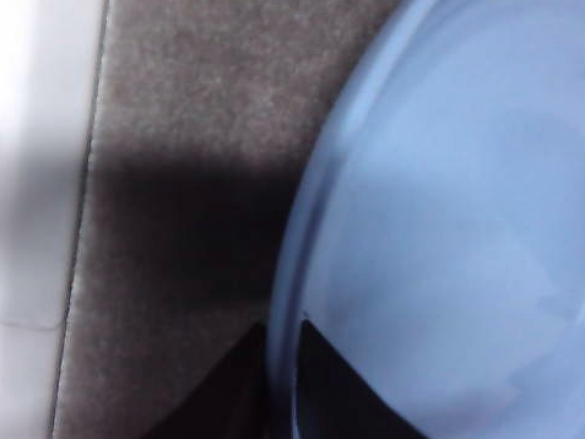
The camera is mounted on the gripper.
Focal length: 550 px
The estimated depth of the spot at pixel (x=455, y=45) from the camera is 130mm.
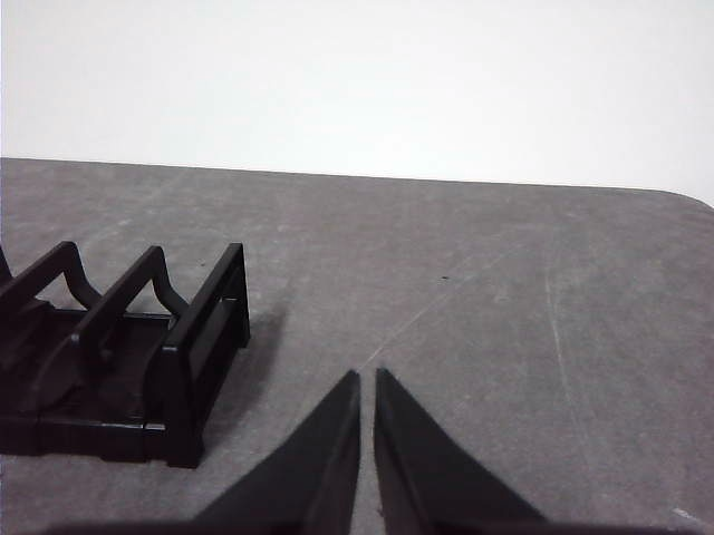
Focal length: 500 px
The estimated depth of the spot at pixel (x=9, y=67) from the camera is 681mm.
